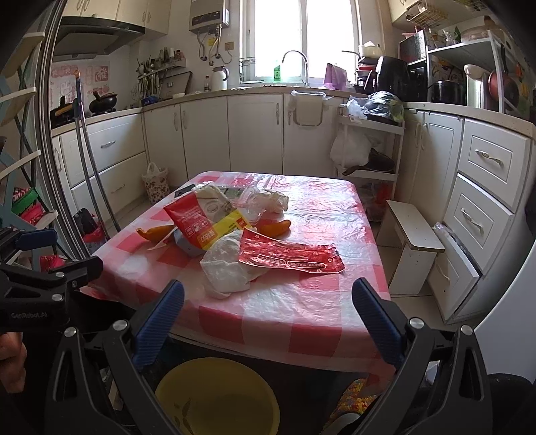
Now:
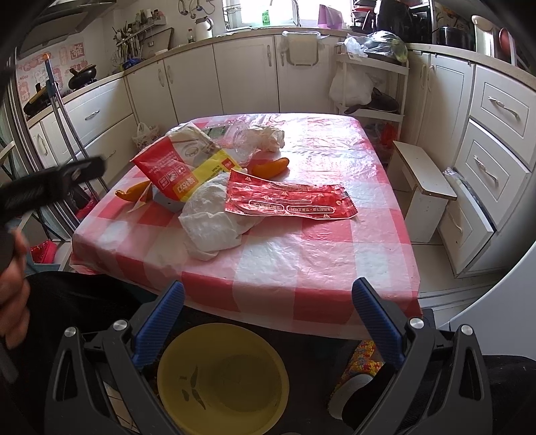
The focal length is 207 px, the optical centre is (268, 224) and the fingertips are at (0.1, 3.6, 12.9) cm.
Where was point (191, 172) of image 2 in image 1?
[212, 226]
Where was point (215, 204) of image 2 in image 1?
[231, 255]
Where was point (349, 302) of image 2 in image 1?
[335, 337]
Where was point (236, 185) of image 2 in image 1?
[248, 241]
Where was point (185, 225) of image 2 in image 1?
[205, 268]
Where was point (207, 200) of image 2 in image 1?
[224, 251]
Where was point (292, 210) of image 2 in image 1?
[292, 264]
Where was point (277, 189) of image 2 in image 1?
[280, 247]
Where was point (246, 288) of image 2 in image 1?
[253, 322]
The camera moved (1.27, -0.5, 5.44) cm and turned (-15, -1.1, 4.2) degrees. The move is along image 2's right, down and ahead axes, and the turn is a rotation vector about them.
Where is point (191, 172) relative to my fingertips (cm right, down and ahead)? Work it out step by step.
Match in image 1: (212, 226)
Lens distortion: too large to triangulate
Depth by eye ~ 21.6 cm
Right of the camera ~ -8.6 cm
Down from the camera ~ -5.9 cm
Offset = (right, down, depth) - fingertips = (-8.6, -5.9, 21.6) - (0.1, 3.6, 12.9) = (-8.7, -9.5, 8.7) cm
Would closing now pinch that exact spot? no
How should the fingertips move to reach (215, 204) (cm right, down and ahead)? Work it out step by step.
Match in image 1: (231, 255)
Lens distortion: small
With the camera's turn undone = (231, 255) rotated by (15, 1.1, -4.2) degrees = (236, 203)
Disparity in x = 236 - 215 = 21 px
Pixels from centre = 236 - 268 = -32 px
Depth = (focal length * move right - pixels from centre * move ahead) / disparity = (207 * 1.27 - (-32) * 5.44) / 21 = (262.89 - (-174.08)) / 21 = 436.97 / 21 = 20.8 cm
Right of the camera = (x - centre x) * depth / focal length = (215 - 268) * 20.8 / 207 = -5.3 cm
Down from the camera = (y - centre y) * depth / focal length = (204 - 224) * 20.8 / 207 = -2.0 cm
Offset = (right, down, depth) - fingertips = (-5.3, -2.0, 20.8) - (0.1, 3.6, 12.9) = (-5.4, -5.6, 7.9) cm
Would closing now pinch that exact spot? no
